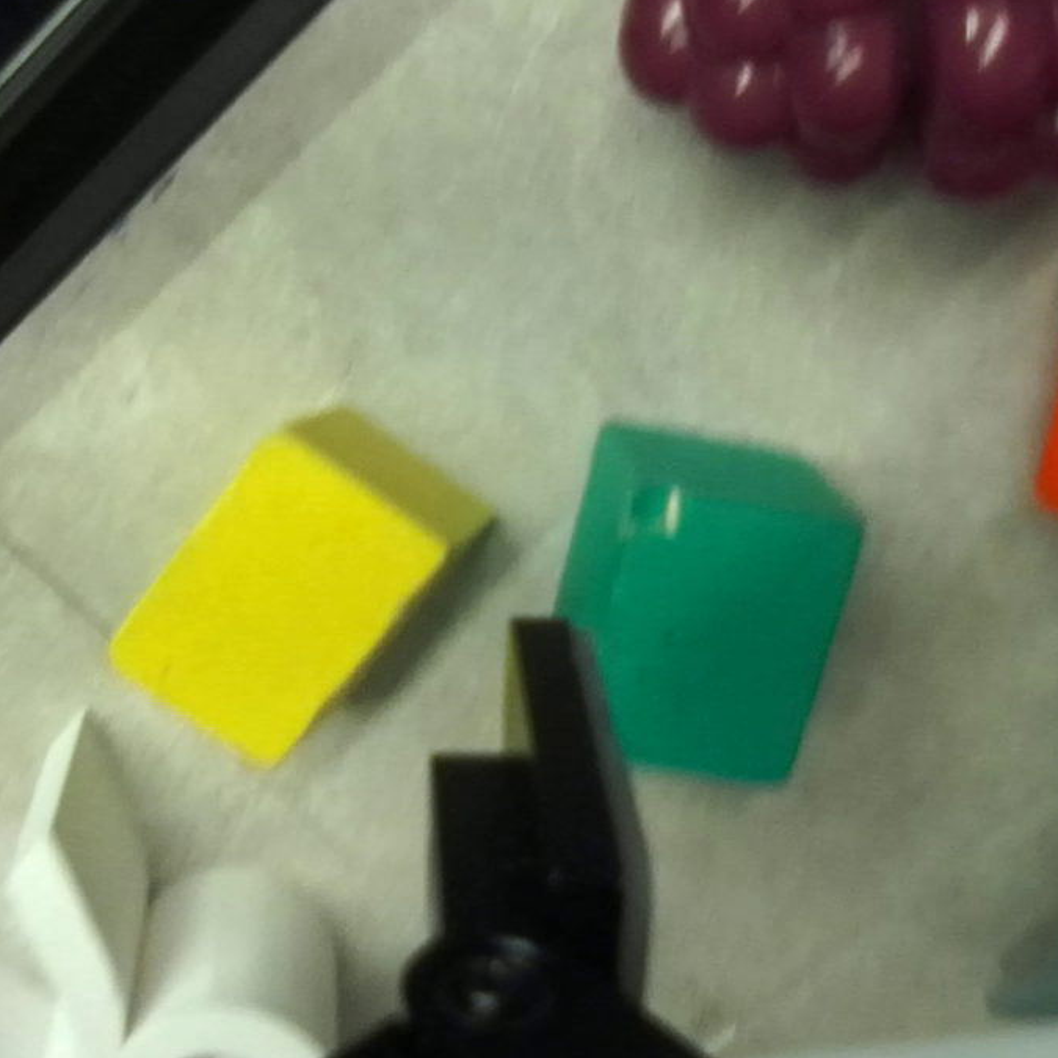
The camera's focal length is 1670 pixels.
**In the robot's view, is the green block at pixel (721,535) wider than 2 centimeters? (Y/N)**
Y

**With the wrist camera held in place, toward which side should the green block at pixel (721,535) be moved to centre it horizontally in the image?**
left

